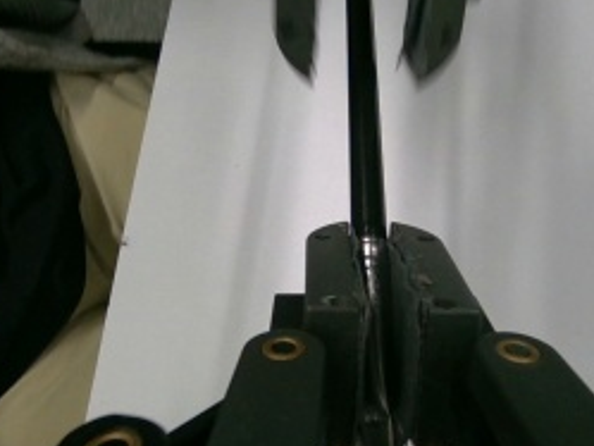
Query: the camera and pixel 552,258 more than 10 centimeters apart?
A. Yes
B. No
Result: A.
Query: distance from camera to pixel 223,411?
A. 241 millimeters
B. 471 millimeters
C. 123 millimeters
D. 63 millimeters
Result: D.
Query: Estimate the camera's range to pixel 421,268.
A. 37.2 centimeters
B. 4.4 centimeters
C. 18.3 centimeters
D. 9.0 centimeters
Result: D.
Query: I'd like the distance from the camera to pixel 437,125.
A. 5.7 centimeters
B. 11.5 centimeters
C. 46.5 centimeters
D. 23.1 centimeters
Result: D.
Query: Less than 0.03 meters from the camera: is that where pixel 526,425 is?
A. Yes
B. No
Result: B.
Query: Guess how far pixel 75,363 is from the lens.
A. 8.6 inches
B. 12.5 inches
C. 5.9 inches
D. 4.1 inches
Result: B.
